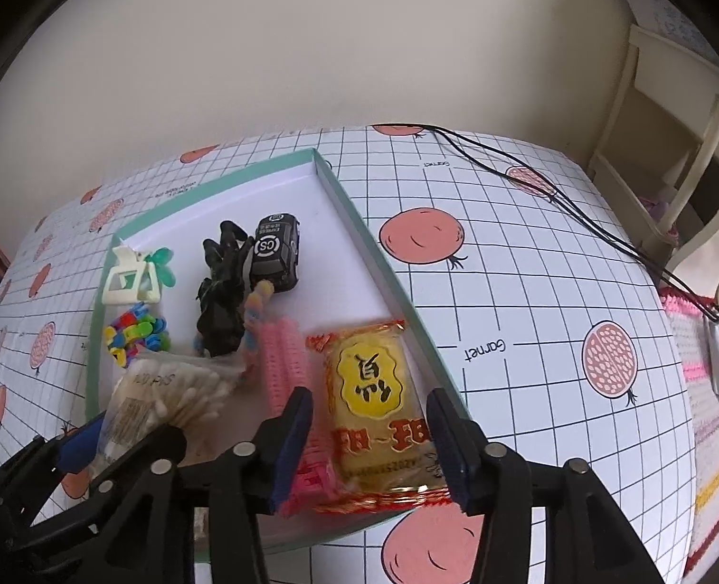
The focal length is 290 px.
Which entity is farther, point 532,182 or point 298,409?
point 532,182

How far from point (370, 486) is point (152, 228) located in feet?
0.982

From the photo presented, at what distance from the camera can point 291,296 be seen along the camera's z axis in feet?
0.640

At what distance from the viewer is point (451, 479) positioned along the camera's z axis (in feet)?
0.241

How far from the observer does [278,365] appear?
0.144 metres

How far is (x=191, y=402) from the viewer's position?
0.112 m

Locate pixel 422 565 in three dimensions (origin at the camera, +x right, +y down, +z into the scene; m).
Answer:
(0.032, 0.141, 0.099)

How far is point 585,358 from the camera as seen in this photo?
159 millimetres

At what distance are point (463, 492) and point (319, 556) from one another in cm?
10.6

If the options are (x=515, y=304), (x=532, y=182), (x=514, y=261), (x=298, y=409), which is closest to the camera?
(x=298, y=409)

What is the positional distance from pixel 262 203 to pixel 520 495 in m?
0.279

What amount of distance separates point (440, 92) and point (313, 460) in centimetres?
45.2

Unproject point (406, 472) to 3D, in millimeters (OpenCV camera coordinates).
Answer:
(19, 72, 101)

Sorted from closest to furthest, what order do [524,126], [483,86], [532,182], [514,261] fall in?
[514,261]
[532,182]
[483,86]
[524,126]

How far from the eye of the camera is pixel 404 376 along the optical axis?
5.06 inches

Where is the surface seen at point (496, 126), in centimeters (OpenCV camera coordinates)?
(20.9, -26.4, 36.8)

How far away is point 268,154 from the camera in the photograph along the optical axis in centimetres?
32.3

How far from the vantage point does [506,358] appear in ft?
0.541

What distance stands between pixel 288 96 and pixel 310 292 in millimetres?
337

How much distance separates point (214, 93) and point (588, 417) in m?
0.572

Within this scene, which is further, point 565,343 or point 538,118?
point 538,118

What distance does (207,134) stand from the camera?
371 millimetres

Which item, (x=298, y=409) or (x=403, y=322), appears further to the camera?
(x=403, y=322)
